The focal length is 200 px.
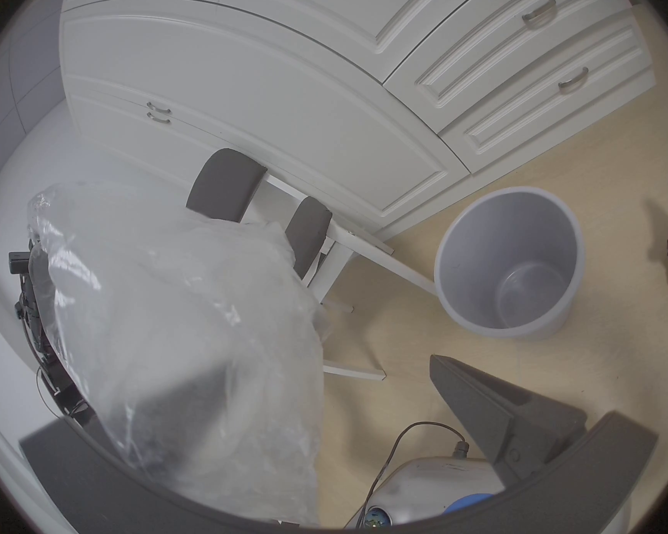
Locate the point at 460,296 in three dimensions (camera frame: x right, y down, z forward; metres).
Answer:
(0.226, 0.053, 0.319)

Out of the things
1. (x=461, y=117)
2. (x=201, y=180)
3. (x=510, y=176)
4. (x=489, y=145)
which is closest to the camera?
(x=461, y=117)

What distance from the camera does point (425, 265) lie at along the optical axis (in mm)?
653

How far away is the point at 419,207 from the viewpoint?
67.7cm

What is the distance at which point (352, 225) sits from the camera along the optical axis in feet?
2.447

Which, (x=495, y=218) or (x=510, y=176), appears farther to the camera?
(x=510, y=176)

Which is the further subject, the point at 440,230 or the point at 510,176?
the point at 440,230

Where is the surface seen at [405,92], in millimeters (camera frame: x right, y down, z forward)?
(162, -392, 340)

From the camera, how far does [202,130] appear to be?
1.664 feet

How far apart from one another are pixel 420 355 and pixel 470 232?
0.382 metres

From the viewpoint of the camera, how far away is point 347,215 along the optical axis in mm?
789

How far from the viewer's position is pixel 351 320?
2.958 feet

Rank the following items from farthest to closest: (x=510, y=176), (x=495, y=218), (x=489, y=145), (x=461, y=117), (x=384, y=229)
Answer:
(x=384, y=229)
(x=510, y=176)
(x=489, y=145)
(x=461, y=117)
(x=495, y=218)

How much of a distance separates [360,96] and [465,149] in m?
0.311

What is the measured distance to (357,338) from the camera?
809mm

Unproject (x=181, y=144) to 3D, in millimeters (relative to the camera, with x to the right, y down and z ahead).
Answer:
(-579, -459, 557)

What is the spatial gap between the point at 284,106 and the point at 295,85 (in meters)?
0.067

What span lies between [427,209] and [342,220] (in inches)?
12.55

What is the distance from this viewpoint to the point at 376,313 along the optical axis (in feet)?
2.535

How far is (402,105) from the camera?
0.379 meters

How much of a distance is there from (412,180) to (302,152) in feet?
1.174

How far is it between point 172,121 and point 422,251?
1.011 meters
